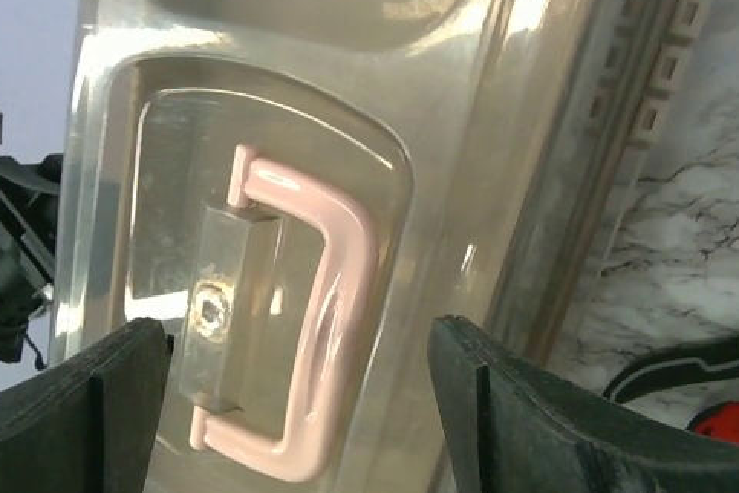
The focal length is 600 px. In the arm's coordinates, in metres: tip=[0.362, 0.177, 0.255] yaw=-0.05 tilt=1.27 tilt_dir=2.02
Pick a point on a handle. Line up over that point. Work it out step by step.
Handle: pixel (329, 294)
Going straight down, the gripper lands at: (737, 320)
Error right in the picture ≈ -0.036 m
Error up in the picture ≈ 0.011 m
Picture right, in the arm's axes = (cos(yaw), sin(yaw)) = (cos(-0.05), sin(-0.05)) = (0.999, -0.050)
Picture up, in the arm's axes = (-sin(yaw), cos(yaw)) = (0.050, 0.999)
Move = error right × picture right + error up × picture up = -0.036 × (0.999, -0.050) + 0.011 × (0.050, 0.999) = (-0.035, 0.013) m
Target = tip + move = (0.362, 0.177) + (-0.035, 0.013) = (0.327, 0.190) m
Distance to move = √((-0.035)² + 0.013²) = 0.037 m
Lined up before the move (within 0.02 m)? 0.037 ≥ 0.02, so no
